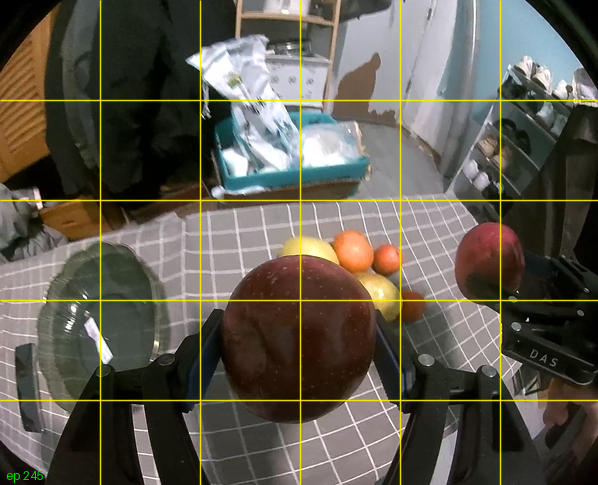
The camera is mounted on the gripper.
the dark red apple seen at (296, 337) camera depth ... 0.070 m
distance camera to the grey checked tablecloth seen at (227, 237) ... 0.329 m
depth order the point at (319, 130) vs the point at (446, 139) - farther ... The point at (446, 139)
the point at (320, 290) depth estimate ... 0.079 m
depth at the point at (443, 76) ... 1.116 m
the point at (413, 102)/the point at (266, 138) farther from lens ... The point at (413, 102)
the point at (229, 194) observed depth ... 0.476 m
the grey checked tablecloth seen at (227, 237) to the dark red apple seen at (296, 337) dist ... 0.281 m
